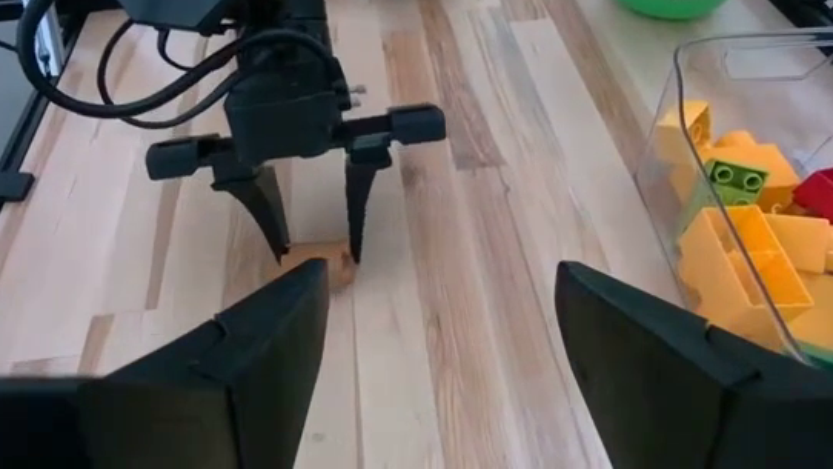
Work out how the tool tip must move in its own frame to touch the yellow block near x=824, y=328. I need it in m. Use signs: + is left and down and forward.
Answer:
[-0.224, +0.108, +0.132]
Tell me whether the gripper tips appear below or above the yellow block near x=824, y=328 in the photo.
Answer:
above
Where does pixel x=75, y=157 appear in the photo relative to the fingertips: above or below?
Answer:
above
